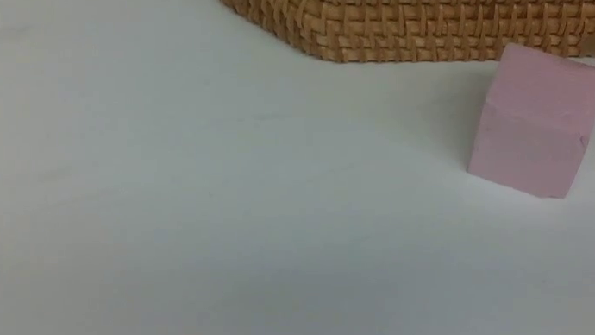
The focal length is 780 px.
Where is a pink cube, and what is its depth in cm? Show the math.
Pixel: (545, 88)
Endpoints: (517, 188), (556, 57)
Size in the image = √((556 - 517)² + (188 - 57)²) = 137 px
Actual size ≈ 4.6 cm
Distance = focal length · actual size / size in the image = 780 · 4.6 / 137 = 26.2 cm
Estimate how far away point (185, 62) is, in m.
0.296
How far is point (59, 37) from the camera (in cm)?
29.9
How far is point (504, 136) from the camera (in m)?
0.253
